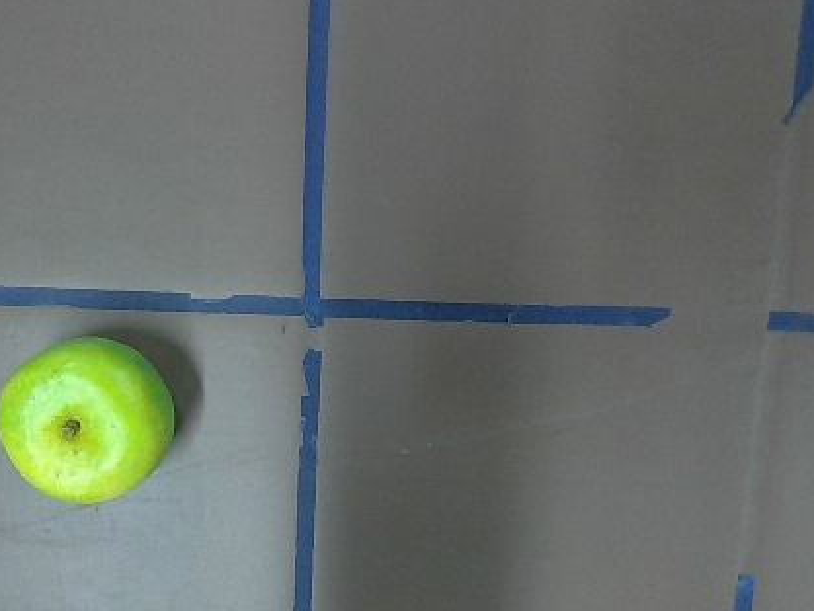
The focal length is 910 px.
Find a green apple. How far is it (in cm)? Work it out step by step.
Position in the image: (86, 408)
Edge pixels: (15, 467), (157, 373)
Apparent size = √((157 − 15)² + (467 − 373)²) = 170 px
Real size ≈ 7.9 cm
Depth = focal length × real size / apparent size = 910 × 7.9 / 170 = 42.3 cm
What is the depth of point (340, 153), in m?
0.455
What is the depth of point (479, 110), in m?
0.452
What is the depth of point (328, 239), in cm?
46.2
